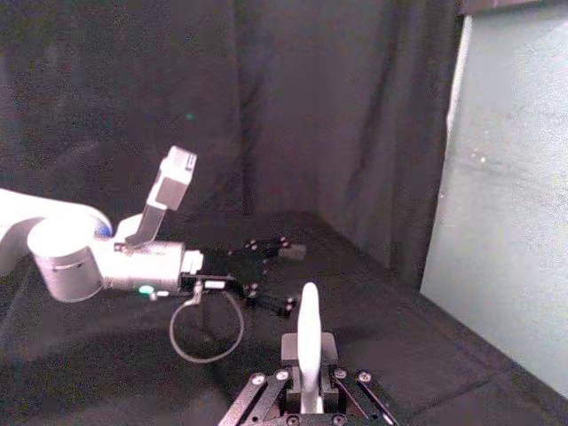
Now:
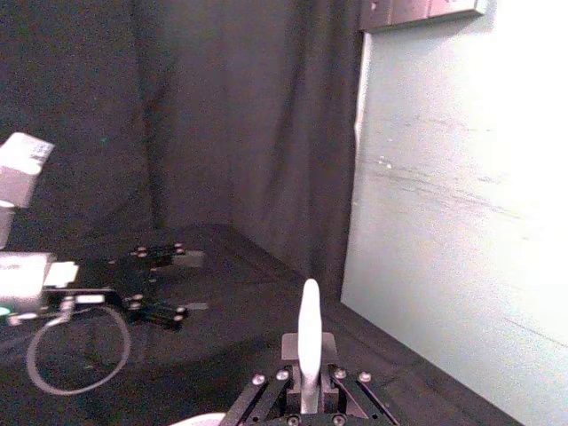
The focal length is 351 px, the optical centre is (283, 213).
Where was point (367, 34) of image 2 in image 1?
[468, 17]
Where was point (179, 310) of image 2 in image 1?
[289, 300]
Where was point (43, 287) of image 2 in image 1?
[181, 272]
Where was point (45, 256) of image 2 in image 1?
[180, 245]
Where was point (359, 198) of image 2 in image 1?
[447, 191]
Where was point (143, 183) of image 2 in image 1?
[237, 172]
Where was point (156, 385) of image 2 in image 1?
[264, 361]
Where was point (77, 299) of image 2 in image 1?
[205, 284]
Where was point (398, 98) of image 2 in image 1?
[499, 87]
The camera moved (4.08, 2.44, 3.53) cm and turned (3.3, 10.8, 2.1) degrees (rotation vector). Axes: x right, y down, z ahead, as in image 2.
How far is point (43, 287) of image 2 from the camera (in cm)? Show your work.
Match in image 1: (181, 272)
Lens distortion: small
Without the rotation = (181, 272) rotated by (-3.3, -10.8, -2.1) degrees = (105, 304)
Disparity in x = 105 − 43 = 62 px
Pixels from centre = 105 − 283 = -178 px
Depth = (focal length × move right − pixels from centre × move ahead) / disparity = (351 × 4.08 − (-178) × 3.53) / 62 = (1432.08 − (-628.34)) / 62 = 2060.42 / 62 = 33.2 cm
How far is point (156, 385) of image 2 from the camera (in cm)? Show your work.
Match in image 1: (264, 361)
Lens distortion: small
Without the rotation = (264, 361) rotated by (-3.3, -10.8, -2.1) degrees = (201, 392)
Disparity in x = 201 − 156 = 45 px
Pixels from centre = 201 − 283 = -82 px
Depth = (focal length × move right − pixels from centre × move ahead) / disparity = (351 × 4.08 − (-82) × 3.53) / 45 = (1432.08 − (-289.46)) / 45 = 1721.54 / 45 = 38.3 cm
